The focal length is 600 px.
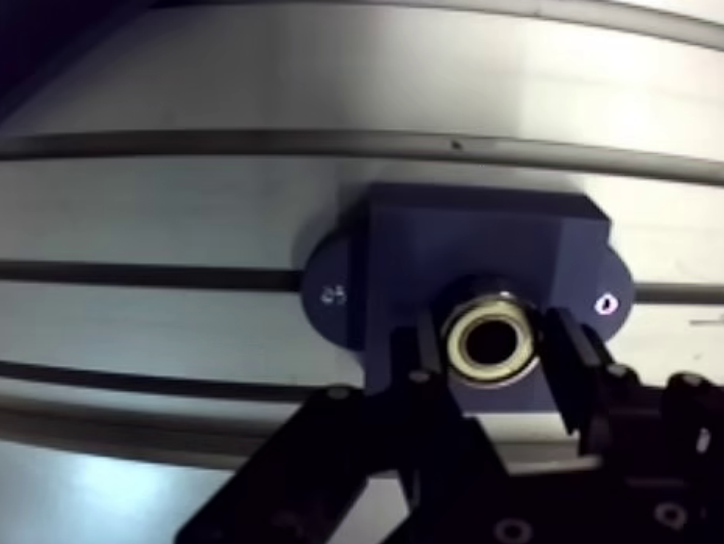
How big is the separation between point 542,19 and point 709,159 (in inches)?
3.18

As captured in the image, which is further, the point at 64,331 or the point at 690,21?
the point at 64,331

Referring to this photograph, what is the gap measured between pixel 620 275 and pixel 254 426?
0.516 feet

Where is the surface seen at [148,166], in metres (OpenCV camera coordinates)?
(-0.073, -0.036, 0.194)

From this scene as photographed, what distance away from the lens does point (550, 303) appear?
0.18 meters

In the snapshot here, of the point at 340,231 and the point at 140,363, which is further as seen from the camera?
the point at 140,363

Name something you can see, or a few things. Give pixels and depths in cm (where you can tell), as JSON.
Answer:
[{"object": "metal ring bearing", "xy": [491, 340]}, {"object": "slotted table", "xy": [198, 209], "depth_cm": 20.0}, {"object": "dark-blue housing", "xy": [486, 248], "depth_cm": 17.7}]

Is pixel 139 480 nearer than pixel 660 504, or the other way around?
pixel 660 504

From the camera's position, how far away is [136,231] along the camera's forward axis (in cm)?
20.4

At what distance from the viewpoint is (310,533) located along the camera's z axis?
10.3cm

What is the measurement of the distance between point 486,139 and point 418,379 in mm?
96

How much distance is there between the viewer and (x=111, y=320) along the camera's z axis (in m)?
0.22

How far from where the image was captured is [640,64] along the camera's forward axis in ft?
0.57

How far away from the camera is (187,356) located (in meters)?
0.23

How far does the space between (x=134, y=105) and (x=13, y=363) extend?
0.14 metres

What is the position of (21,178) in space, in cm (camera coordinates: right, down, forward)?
(-12.8, -3.5, 19.5)

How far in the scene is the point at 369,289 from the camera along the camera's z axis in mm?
182

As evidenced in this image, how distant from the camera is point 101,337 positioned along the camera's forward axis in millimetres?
224
